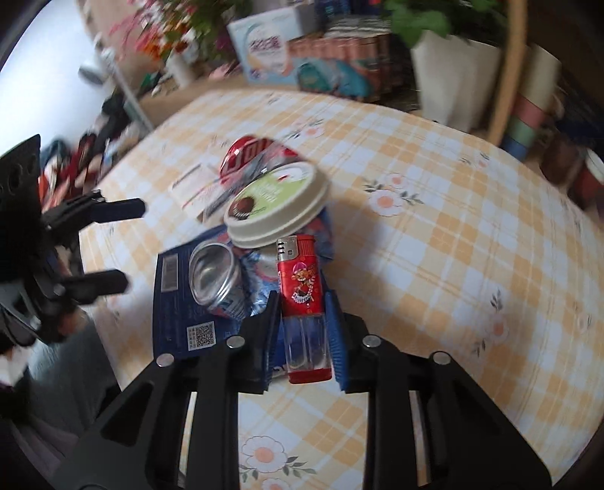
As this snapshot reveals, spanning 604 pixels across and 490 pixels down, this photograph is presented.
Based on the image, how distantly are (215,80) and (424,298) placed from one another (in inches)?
42.97

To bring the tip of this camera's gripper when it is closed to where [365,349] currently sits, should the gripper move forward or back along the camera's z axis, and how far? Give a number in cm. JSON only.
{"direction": "back", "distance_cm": 5.3}

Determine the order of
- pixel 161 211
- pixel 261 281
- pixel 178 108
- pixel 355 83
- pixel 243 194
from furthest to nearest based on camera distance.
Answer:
1. pixel 178 108
2. pixel 355 83
3. pixel 161 211
4. pixel 243 194
5. pixel 261 281

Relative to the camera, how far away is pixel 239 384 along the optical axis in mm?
67

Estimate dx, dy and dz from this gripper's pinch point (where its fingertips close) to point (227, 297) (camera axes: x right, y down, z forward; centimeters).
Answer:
(-5.2, 0.1, 1.8)

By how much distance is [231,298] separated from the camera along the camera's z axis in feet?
0.484

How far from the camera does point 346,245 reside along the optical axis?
22.3cm

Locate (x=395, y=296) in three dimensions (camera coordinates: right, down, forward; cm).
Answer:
(8.1, 4.8, 18.8)

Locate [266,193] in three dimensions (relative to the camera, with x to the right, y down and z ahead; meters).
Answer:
(-0.026, -0.035, 0.166)

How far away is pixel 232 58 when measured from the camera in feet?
2.484

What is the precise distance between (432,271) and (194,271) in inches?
8.13

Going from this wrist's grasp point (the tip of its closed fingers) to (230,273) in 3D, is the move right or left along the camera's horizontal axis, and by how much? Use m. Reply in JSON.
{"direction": "left", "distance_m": 0.050}

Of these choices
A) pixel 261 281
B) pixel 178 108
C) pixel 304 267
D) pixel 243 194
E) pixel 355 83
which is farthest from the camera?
pixel 178 108

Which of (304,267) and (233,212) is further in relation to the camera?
(233,212)

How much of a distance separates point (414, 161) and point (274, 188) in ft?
0.679

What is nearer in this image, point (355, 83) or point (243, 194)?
point (243, 194)

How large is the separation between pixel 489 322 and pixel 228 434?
0.729 ft

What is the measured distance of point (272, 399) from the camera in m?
0.159

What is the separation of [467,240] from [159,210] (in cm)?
41.2

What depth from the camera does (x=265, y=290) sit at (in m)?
0.155

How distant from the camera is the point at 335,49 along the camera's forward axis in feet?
1.060

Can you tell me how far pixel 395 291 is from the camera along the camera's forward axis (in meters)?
0.190

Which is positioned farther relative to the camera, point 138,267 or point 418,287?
point 138,267

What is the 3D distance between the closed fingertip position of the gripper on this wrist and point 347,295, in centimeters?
7.8

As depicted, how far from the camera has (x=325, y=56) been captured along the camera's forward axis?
1.147ft

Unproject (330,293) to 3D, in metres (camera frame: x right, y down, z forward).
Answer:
(0.014, 0.027, 0.119)

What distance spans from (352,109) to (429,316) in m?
0.354
